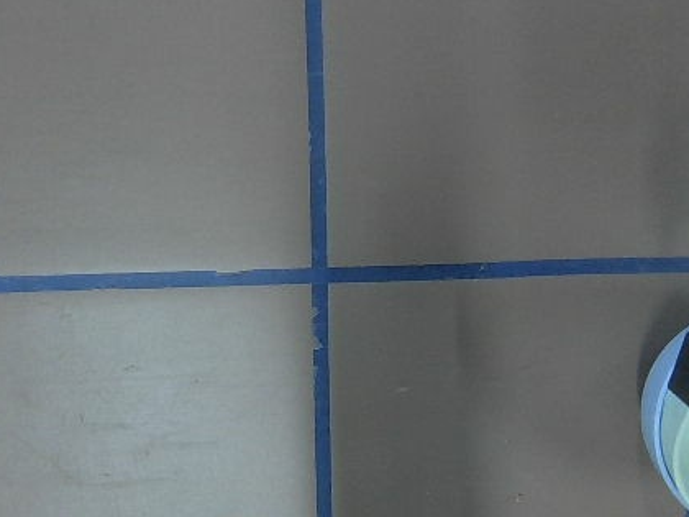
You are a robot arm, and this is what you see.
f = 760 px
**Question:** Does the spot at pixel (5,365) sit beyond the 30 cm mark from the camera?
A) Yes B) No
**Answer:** A

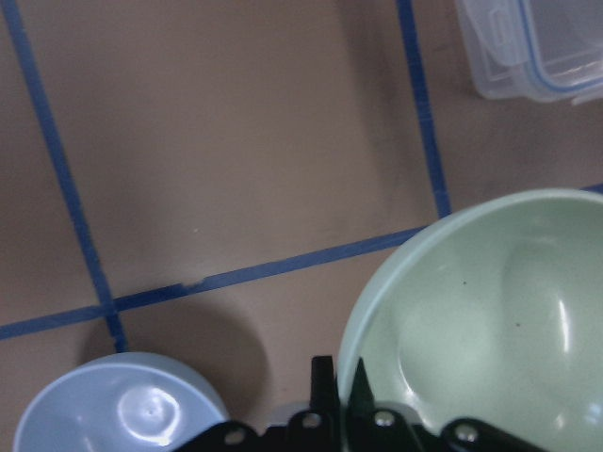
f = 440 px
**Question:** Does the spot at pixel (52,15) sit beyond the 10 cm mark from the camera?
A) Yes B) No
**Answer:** A

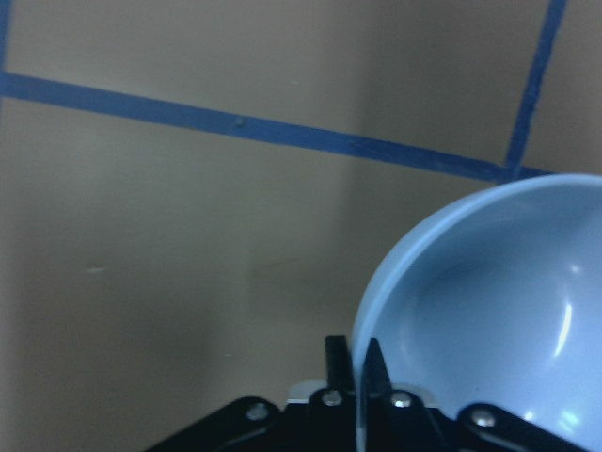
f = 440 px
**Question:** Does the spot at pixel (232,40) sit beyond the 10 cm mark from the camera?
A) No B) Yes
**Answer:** B

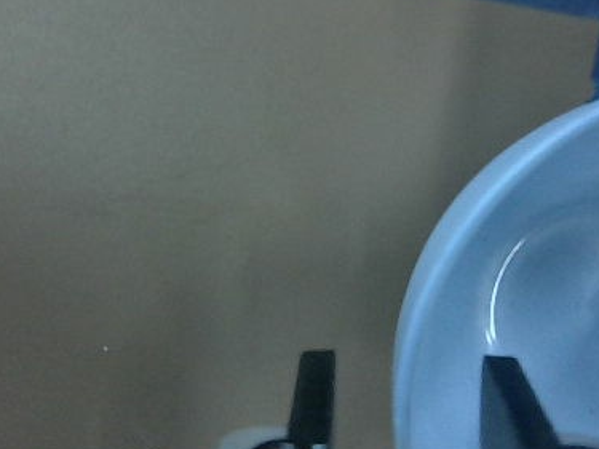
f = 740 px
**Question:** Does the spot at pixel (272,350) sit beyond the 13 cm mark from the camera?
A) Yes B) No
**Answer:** A

